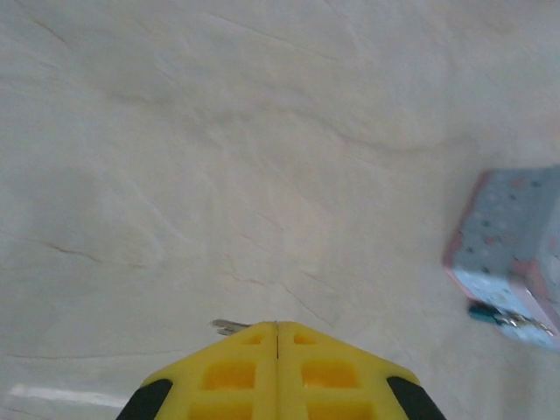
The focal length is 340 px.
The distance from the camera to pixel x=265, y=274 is 230 mm.
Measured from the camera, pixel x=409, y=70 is 292 mm away.
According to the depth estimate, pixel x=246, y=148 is 218 mm from the camera.
